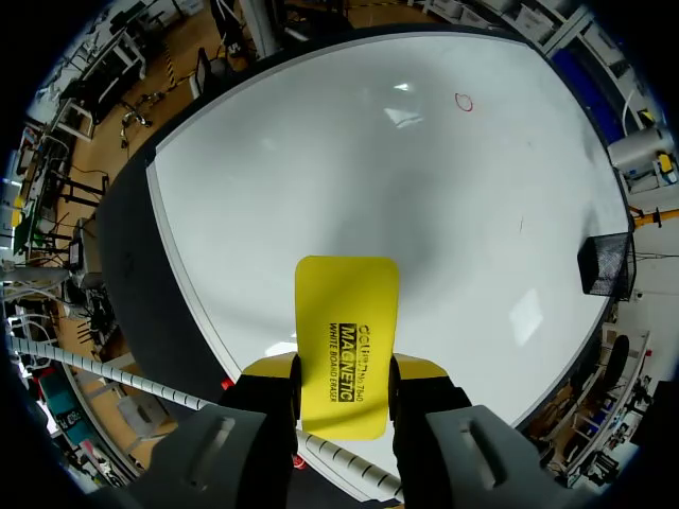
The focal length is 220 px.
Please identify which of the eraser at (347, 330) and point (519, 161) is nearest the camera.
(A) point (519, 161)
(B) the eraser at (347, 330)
(B)
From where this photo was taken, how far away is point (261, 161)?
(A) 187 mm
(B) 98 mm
(A)
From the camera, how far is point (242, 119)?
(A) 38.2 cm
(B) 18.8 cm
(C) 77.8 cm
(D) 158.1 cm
(B)
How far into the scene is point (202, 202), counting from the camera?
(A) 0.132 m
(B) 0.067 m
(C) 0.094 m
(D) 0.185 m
(D)
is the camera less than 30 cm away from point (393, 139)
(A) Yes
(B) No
(A)
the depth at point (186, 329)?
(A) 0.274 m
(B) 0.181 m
(B)
